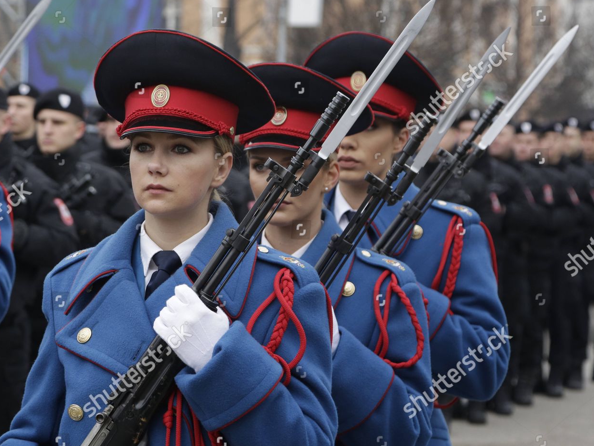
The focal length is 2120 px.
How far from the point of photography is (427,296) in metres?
7.95

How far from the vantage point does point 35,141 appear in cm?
1624

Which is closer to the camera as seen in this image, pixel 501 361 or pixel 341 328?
pixel 341 328

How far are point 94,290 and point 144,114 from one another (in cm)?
50

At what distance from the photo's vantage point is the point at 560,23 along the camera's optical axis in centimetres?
5166

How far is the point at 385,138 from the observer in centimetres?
845

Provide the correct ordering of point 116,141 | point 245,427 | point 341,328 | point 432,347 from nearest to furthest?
1. point 245,427
2. point 341,328
3. point 432,347
4. point 116,141

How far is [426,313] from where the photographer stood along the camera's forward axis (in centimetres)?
729

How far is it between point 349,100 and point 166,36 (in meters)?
0.53

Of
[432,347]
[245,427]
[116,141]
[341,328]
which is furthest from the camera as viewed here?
[116,141]

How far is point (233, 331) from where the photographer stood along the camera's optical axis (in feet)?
17.2

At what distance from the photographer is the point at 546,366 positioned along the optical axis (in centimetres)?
2287

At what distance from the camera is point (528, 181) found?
2015cm

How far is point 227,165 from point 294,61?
32903 millimetres

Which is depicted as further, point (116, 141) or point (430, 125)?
point (116, 141)

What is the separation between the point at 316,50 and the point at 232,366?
3.73 m

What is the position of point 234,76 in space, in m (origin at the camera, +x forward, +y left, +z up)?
(5.80, 0.17, 0.40)

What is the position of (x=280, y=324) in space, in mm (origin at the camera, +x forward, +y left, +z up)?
(5499, 42, -263)

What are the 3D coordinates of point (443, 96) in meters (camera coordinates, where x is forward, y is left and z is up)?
(8.88, -0.61, 0.53)

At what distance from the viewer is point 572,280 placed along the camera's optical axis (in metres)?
20.8

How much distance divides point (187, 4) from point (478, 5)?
6.14 meters

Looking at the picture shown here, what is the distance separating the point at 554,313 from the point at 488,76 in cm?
2570

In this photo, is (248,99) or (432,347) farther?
(432,347)
